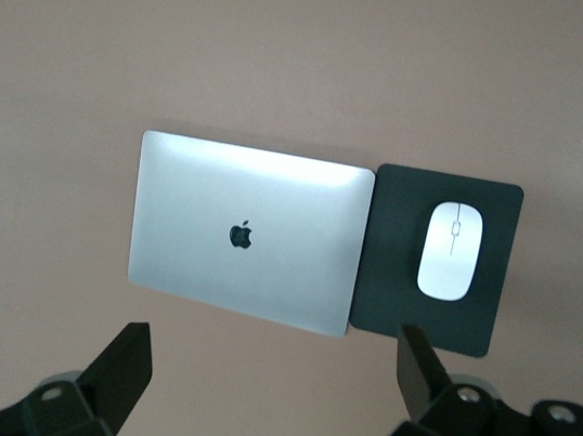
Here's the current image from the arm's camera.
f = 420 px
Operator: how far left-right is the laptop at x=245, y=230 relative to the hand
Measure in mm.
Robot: Best guess: 59 millimeters to the left.
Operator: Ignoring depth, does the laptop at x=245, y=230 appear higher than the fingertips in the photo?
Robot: Yes.
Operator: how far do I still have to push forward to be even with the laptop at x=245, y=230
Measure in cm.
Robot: Close to 36.5 centimeters.
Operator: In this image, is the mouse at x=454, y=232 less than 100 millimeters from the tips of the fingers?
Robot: No
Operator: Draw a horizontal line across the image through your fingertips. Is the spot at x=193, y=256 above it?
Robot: Yes.
